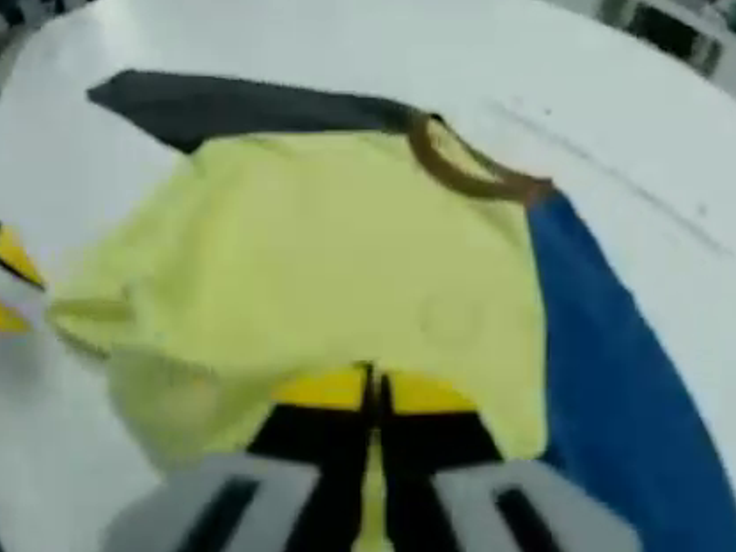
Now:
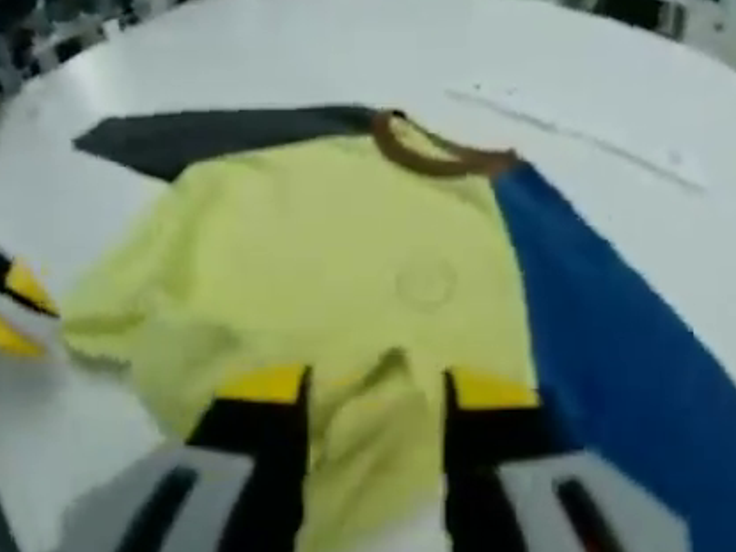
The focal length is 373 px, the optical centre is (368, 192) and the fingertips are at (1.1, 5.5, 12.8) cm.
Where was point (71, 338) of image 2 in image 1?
[57, 315]
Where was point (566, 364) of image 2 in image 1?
[575, 418]
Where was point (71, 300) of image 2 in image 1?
[61, 274]
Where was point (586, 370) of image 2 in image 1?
[592, 426]
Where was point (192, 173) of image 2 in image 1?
[211, 148]
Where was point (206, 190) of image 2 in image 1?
[224, 171]
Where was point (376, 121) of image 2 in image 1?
[415, 123]
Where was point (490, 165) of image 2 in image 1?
[526, 192]
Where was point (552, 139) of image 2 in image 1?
[584, 170]
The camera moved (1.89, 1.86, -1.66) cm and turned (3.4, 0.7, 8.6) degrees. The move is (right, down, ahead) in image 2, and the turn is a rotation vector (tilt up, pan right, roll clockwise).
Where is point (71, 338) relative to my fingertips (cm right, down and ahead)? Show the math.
Same point in image 1: (57, 315)
Lens distortion: too large to triangulate
Depth ≈ 18.9 cm
Right of the camera ≈ -21.4 cm
Down from the camera ≈ 10.5 cm
Offset = (right, down, depth) − fingertips = (-21.4, 10.5, 18.9) − (1.1, 5.5, 12.8) = (-22.5, 5.0, 6.1) cm
Between the fingers? no
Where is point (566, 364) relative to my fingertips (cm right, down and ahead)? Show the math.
Same point in image 1: (575, 418)
Lens distortion: too large to triangulate
Depth ≈ 15.6 cm
Right of the camera ≈ 10.1 cm
Down from the camera ≈ 8.8 cm
Offset = (right, down, depth) − fingertips = (10.1, 8.8, 15.6) − (1.1, 5.5, 12.8) = (9.0, 3.3, 2.8) cm
Between the fingers? no
